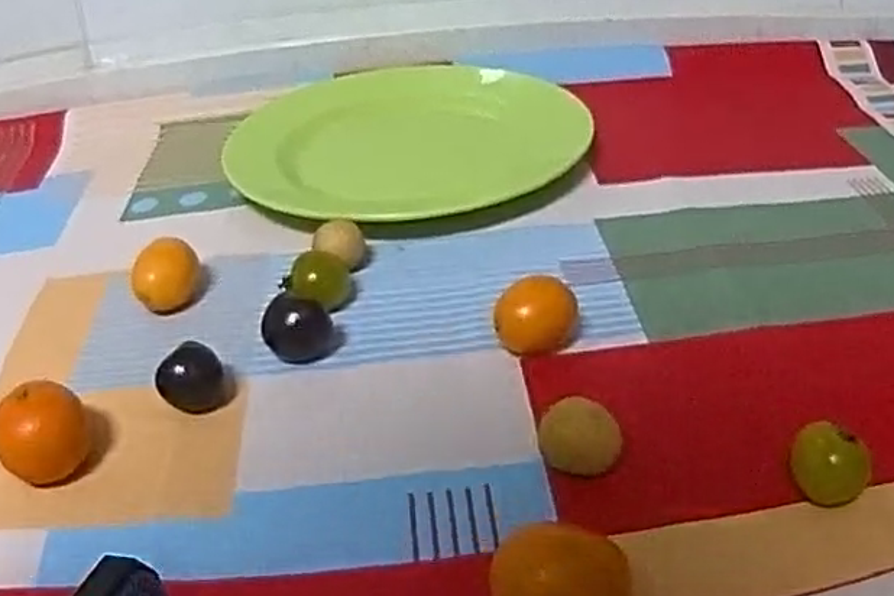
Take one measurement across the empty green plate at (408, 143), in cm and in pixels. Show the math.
Real span ≈ 22.0 cm
Opposite edges: (221, 157), (593, 132)
Span in the image = √((593 − 221)² + (157 − 132)²) = 373 px
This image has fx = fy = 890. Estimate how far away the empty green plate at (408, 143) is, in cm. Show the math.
Distance from the camera = focal length × real span / span in the image = 890 × 22.0 / 373 = 52.5 cm
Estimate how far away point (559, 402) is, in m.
0.311
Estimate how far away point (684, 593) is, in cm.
26.5
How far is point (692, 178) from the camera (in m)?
0.502
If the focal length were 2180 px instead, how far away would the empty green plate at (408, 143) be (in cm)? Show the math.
Distance from the camera = focal length × real span / span in the image = 2180 × 22.0 / 373 = 128.6 cm
